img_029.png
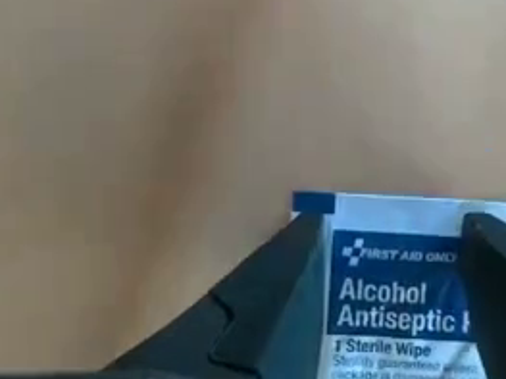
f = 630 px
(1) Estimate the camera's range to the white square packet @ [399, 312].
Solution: approximately 10.5 cm
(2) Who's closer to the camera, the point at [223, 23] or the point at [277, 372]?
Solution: the point at [277, 372]
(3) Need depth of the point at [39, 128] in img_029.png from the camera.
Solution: approximately 10.8 cm
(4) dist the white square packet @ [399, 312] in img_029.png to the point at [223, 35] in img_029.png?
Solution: approximately 5.5 cm
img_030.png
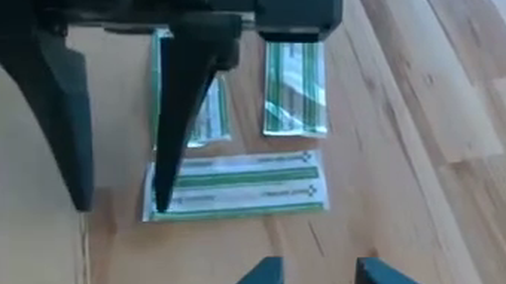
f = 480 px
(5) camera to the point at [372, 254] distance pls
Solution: approximately 22.5 cm
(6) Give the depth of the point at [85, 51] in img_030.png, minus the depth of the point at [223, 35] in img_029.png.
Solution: 19.0 cm
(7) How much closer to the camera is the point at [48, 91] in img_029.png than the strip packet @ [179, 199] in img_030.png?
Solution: 13.3 cm
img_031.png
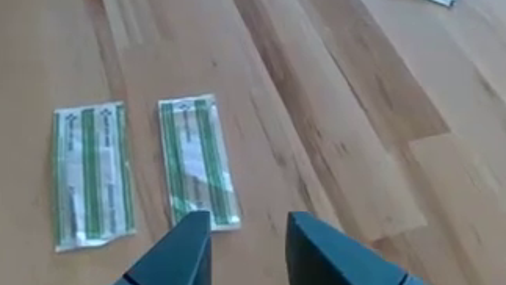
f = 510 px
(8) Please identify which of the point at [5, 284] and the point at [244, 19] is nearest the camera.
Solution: the point at [5, 284]
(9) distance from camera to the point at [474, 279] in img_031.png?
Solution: approximately 25.6 cm
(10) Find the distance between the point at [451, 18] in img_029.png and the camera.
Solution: approximately 9.8 cm
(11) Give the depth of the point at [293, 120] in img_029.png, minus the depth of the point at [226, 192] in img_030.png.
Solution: -13.9 cm
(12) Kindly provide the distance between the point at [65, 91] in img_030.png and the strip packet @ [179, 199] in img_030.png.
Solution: approximately 7.2 cm
